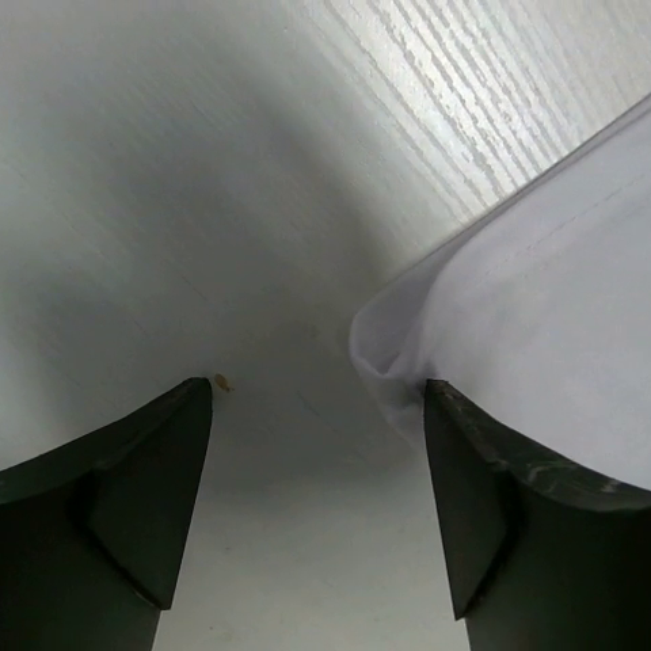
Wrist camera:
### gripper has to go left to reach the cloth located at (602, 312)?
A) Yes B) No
B

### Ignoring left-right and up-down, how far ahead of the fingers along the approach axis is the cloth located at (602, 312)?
14 mm

